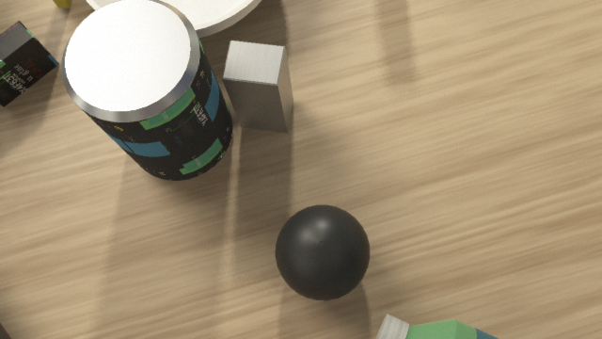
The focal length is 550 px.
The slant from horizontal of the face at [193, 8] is 0°.
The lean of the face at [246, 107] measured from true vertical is 0°.
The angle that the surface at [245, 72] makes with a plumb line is 90°.
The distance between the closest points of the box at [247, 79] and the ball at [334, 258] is 63 mm.
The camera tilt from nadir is 19°.
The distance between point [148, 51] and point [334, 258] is 148 mm.
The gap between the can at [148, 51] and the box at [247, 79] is 5 mm.
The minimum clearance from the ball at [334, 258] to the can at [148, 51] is 69 mm.
